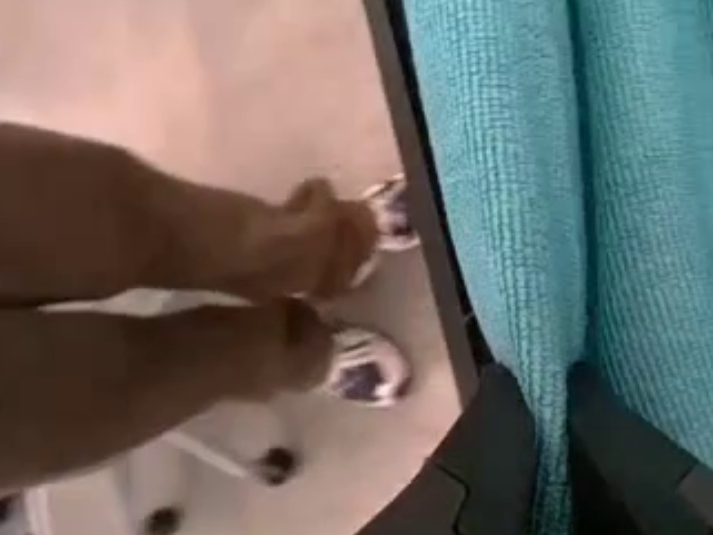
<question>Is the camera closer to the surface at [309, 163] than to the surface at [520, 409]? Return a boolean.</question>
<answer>False</answer>
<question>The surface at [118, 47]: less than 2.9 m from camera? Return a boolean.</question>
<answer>True</answer>
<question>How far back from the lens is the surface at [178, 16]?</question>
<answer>Approximately 1.50 m.</answer>
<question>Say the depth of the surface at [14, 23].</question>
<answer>Approximately 1.93 m.</answer>
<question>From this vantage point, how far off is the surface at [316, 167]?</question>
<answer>Approximately 1.25 m.</answer>
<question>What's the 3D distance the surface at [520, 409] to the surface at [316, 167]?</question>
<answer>Approximately 1.18 m.</answer>
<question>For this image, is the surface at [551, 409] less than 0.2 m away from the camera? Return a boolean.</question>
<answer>True</answer>
